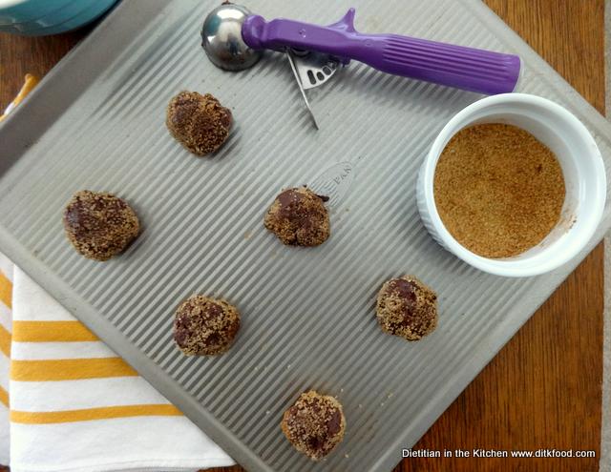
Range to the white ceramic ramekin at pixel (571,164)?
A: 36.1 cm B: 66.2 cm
A: 36.1 cm
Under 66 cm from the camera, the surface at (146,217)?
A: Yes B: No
A: Yes
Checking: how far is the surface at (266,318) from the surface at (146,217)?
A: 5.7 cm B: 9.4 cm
B: 9.4 cm
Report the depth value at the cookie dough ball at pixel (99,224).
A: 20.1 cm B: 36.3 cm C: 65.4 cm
B: 36.3 cm
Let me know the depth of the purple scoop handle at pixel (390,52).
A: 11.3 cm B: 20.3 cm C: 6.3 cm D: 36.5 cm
D: 36.5 cm
